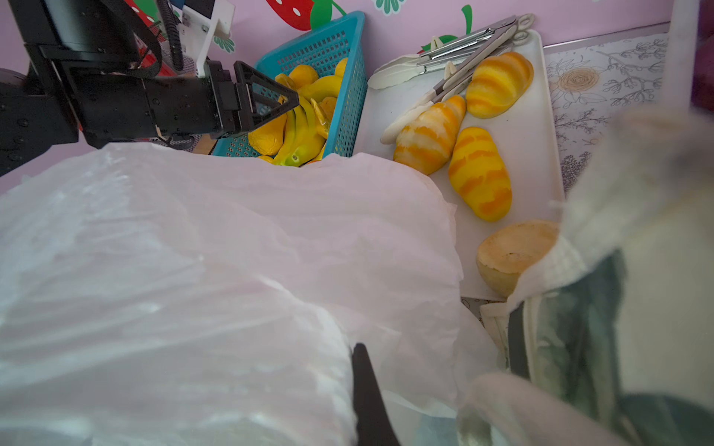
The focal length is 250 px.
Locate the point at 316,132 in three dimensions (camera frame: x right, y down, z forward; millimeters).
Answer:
(-64, -140, 440)

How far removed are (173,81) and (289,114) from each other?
0.237 m

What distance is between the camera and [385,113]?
0.440 meters

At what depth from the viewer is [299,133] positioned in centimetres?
46.4

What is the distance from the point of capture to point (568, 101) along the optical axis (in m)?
0.310

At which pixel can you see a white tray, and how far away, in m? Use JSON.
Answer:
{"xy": [533, 115], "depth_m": 0.317}

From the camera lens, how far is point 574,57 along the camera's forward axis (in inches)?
13.09

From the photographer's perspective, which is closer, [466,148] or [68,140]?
[68,140]

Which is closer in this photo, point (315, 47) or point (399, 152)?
point (399, 152)

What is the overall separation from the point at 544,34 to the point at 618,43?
0.087 metres

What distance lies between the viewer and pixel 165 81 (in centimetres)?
23.7

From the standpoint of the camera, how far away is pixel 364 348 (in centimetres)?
8.8

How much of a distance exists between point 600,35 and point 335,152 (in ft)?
1.290

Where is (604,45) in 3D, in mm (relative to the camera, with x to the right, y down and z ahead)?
(323, -206, 321)

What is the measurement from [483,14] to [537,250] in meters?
0.354

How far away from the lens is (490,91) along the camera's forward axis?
324 mm

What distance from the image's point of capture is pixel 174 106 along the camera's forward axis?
24.4cm

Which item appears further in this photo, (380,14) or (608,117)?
(380,14)
